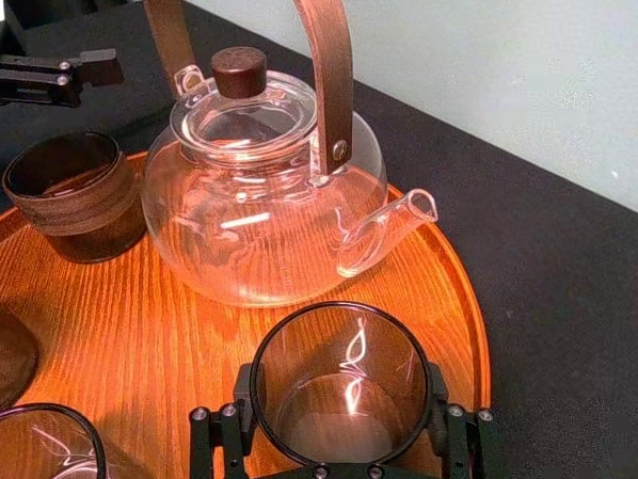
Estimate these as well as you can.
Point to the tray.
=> (142,310)
